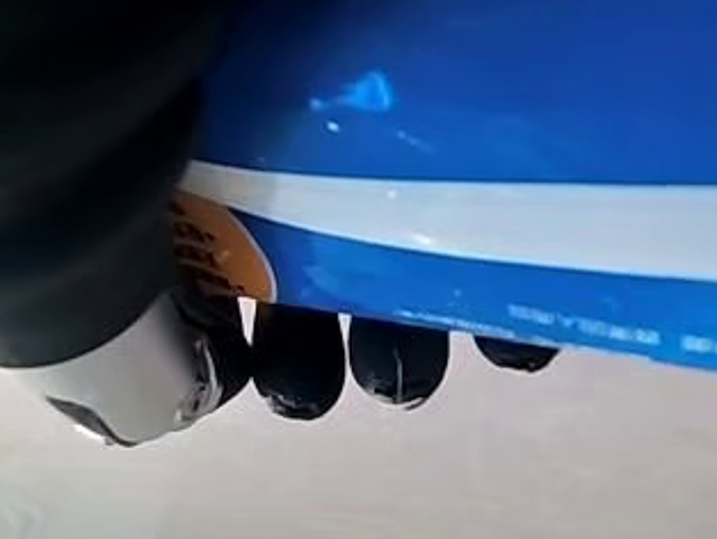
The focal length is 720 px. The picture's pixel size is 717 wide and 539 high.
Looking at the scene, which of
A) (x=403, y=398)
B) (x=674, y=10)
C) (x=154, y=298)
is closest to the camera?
(x=674, y=10)

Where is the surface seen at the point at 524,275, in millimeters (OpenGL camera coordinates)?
(17, -1, -76)

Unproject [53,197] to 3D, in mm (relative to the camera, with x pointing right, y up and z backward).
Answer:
(-29, 7, -69)

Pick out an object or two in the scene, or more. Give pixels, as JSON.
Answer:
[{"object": "tube", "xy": [672, 192]}]

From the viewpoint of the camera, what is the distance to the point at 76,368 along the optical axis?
9.2cm

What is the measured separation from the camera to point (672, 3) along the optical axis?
6.4 centimetres

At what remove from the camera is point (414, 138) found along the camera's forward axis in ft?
0.244

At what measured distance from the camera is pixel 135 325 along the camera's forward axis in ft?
0.289

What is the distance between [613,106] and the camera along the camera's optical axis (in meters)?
0.065

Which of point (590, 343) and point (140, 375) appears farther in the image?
point (140, 375)

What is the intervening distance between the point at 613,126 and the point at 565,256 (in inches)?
0.53

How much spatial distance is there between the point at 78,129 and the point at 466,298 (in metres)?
0.044

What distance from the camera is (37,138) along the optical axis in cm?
6.6

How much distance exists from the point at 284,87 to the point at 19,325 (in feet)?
0.131

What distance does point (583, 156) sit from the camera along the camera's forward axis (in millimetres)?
68

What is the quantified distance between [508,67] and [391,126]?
0.50 inches

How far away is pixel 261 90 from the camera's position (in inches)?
3.05

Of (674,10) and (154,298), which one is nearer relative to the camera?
(674,10)
